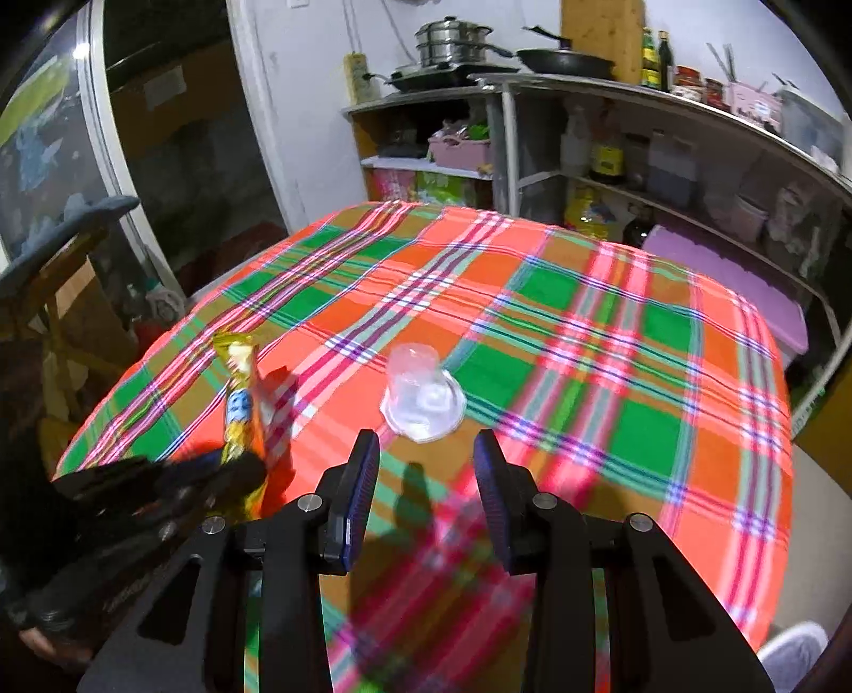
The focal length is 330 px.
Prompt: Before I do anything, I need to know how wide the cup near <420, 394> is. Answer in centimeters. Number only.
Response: 4.7

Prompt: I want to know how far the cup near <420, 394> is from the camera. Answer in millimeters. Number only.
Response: 193

